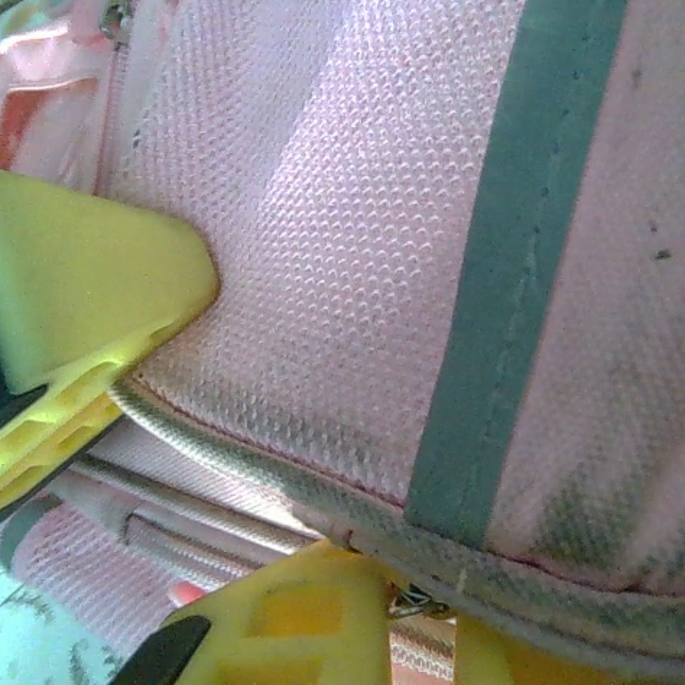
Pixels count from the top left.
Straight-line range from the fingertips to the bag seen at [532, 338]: 4.5 cm.
